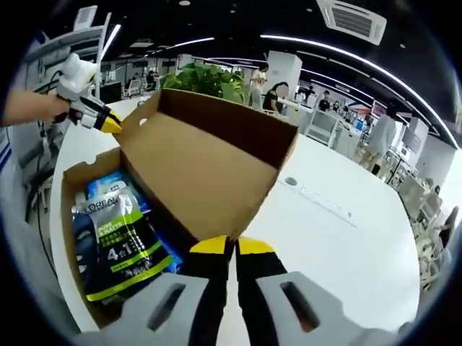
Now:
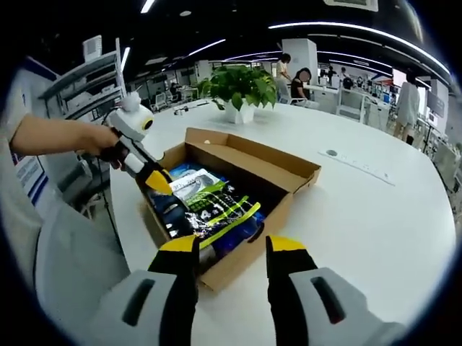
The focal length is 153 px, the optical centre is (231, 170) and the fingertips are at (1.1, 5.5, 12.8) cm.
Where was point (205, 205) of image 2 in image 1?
[114, 242]
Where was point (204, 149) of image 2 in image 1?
[132, 162]
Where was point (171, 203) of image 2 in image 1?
[84, 228]
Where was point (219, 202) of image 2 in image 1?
[128, 241]
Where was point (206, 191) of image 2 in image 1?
[120, 221]
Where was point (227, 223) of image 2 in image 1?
[132, 274]
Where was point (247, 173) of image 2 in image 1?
[165, 210]
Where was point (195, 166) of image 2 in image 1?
[127, 178]
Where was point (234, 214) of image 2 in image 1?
[142, 263]
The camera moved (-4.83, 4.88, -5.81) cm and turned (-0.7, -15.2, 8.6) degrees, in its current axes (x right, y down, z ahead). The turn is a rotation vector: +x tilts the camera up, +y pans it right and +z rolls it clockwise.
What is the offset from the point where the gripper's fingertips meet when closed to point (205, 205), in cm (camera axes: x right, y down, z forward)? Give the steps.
In image 1: (114, 242)
Lens distortion: too large to triangulate
Depth ≈ 21.3 cm
Right of the camera ≈ -3.8 cm
Down from the camera ≈ 5.1 cm
From the fingertips = (right, down, depth) − fingertips = (-3.8, 5.1, 21.3) − (1.1, 5.5, 12.8) = (-4.9, -0.4, 8.5) cm
If I closed now, would that point be between the fingertips? no
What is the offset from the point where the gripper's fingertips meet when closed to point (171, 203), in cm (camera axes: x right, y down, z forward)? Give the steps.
In image 1: (84, 228)
Lens distortion: too large to triangulate
Depth ≈ 22.3 cm
Right of the camera ≈ -9.5 cm
Down from the camera ≈ 5.3 cm
From the fingertips = (right, down, depth) − fingertips = (-9.5, 5.3, 22.3) − (1.1, 5.5, 12.8) = (-10.6, -0.2, 9.5) cm
If I closed now, would that point be between the fingertips? no
